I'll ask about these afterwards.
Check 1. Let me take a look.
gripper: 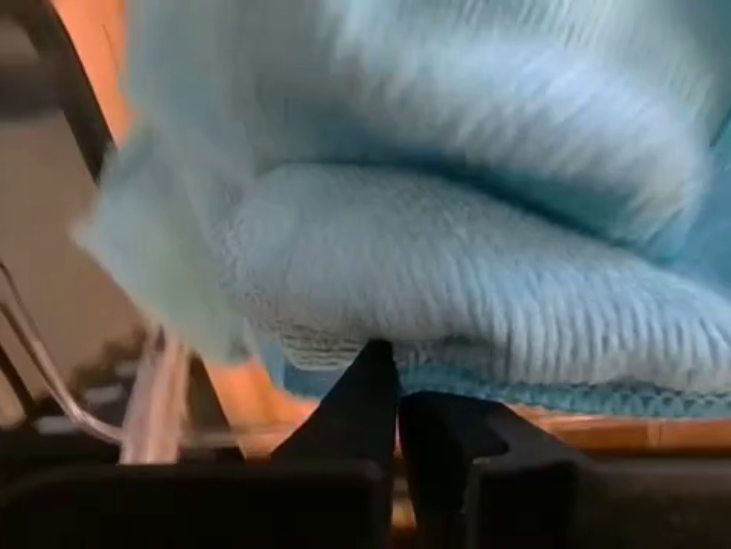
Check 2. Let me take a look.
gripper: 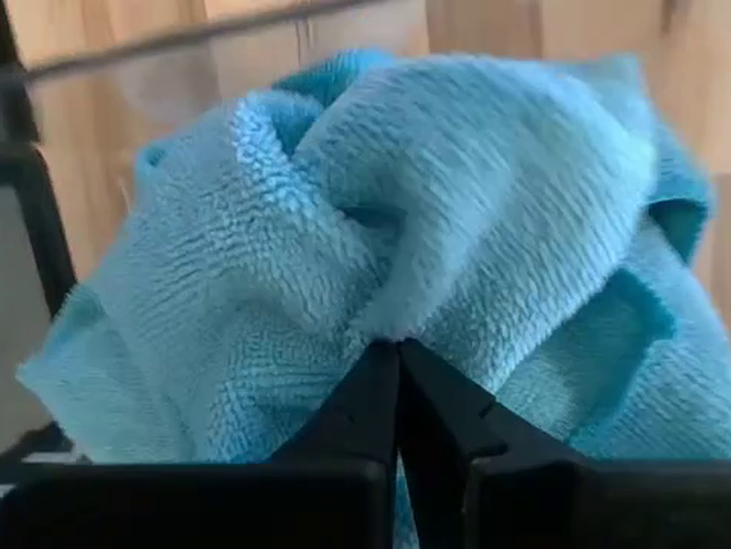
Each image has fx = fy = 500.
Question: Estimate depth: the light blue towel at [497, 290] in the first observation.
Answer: About 89 mm.

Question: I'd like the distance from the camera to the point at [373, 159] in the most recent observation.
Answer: About 103 mm.

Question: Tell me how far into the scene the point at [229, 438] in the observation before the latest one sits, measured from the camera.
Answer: About 301 mm.

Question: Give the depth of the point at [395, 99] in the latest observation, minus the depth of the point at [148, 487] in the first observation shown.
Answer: 69 mm.

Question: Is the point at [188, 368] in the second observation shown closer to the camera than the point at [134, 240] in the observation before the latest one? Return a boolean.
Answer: True

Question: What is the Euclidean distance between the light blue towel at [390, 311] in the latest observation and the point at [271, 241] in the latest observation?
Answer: About 30 mm.

